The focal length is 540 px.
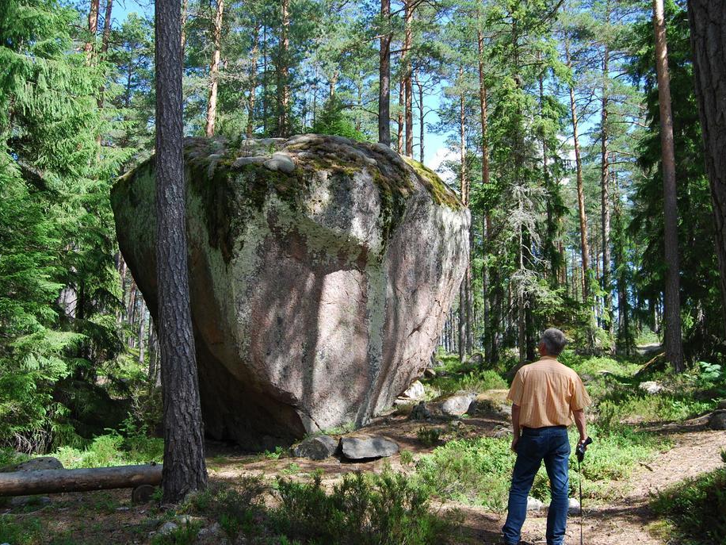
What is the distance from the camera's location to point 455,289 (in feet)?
42.8

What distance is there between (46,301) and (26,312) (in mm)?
843

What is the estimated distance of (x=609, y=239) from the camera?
93.9ft

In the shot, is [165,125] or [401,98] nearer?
[165,125]

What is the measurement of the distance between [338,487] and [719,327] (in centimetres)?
1196

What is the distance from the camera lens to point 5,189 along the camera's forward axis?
9.35 meters

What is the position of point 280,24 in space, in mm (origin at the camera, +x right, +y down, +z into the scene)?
(-3033, -9078, 19887)

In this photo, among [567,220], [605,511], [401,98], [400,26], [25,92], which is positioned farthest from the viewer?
[567,220]

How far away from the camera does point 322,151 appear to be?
32.9 feet

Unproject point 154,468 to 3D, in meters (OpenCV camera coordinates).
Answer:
(-2.46, 2.32, 6.40)

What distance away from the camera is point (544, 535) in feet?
17.4

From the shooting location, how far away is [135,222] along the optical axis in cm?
1063

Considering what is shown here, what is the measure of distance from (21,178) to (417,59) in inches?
587

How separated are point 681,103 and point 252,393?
13.2 metres

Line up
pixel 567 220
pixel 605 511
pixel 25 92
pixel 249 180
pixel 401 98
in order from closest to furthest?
pixel 605 511 → pixel 249 180 → pixel 25 92 → pixel 401 98 → pixel 567 220

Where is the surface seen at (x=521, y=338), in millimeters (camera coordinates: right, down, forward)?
(4795, 1986, 16540)

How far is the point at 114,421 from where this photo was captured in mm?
11402

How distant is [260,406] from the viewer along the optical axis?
32.1 ft

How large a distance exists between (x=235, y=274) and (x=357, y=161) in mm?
3137

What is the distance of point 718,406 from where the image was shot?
29.9ft

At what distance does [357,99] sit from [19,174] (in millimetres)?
19735

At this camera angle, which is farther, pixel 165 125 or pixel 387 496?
pixel 165 125

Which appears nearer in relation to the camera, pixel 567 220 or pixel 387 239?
pixel 387 239
